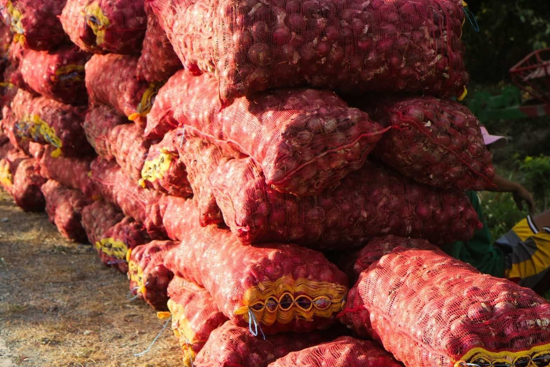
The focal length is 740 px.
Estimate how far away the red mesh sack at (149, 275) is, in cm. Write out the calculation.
Edge pixels: (169, 240), (156, 310)
Actual span ≈ 37.5 cm
Span in pixels = sqrt((169 - 156)^2 + (310 - 240)^2) = 71 px
Distance = focal length * actual span / span in pixels = 740 * 37.5 / 71 = 390.8 cm
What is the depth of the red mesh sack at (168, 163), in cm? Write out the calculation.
Edge pixels: (180, 128), (180, 197)
Actual span ≈ 34.6 cm
Span in pixels = 197 - 128 = 69 px
Distance = focal length * actual span / span in pixels = 740 * 34.6 / 69 = 371.1 cm
